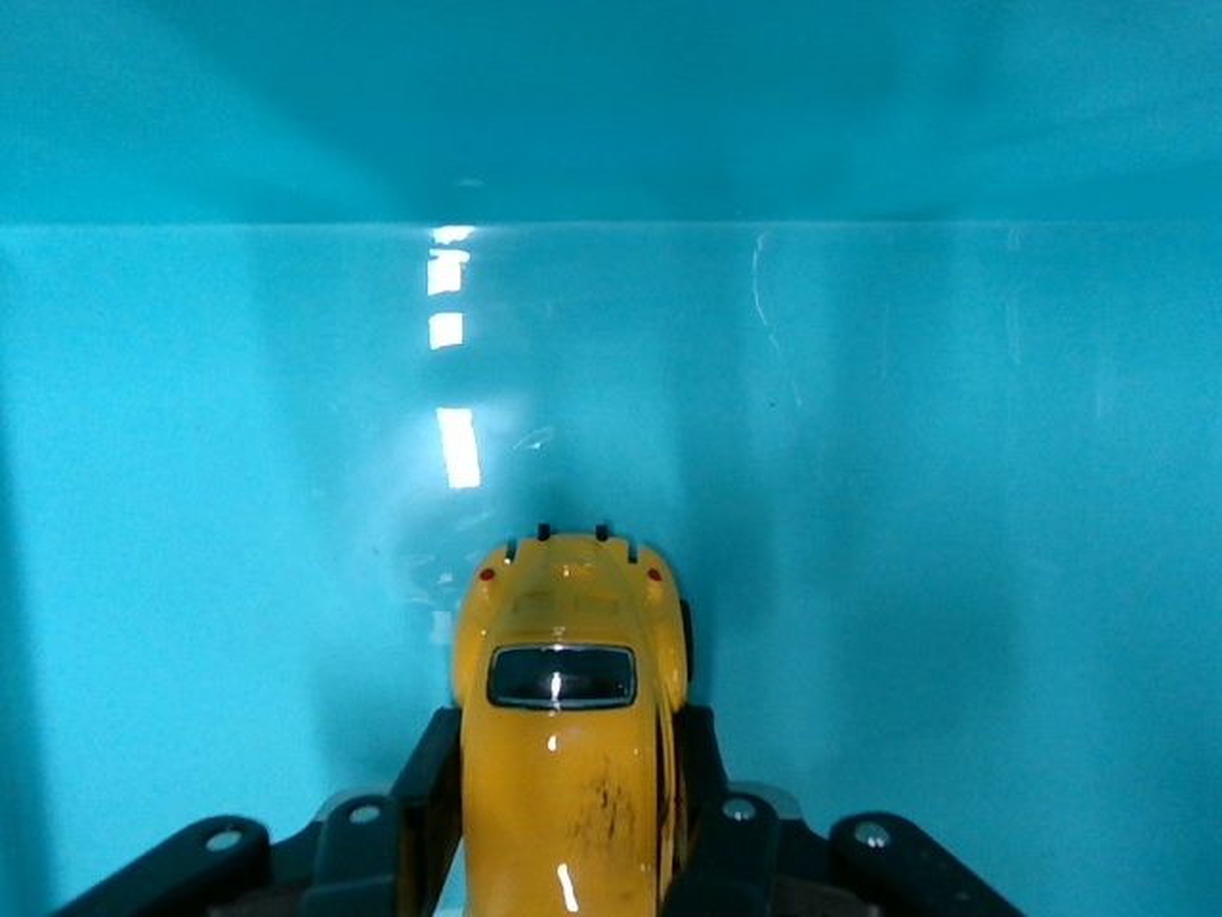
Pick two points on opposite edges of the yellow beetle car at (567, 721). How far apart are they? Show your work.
Actual span: about 3.7 cm
Edges: (463, 721), (671, 721)
Span in the image = 671 - 463 = 208 px
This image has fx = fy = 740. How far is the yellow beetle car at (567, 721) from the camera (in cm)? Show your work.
Depth = focal length * actual span / span in the image = 740 * 3.7 / 208 = 13.2 cm
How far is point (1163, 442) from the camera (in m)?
0.17
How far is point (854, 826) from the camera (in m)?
0.11
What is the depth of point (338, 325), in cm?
15.5
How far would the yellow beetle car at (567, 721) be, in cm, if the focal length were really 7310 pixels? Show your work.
Depth = focal length * actual span / span in the image = 7310 * 3.7 / 208 = 130.0 cm
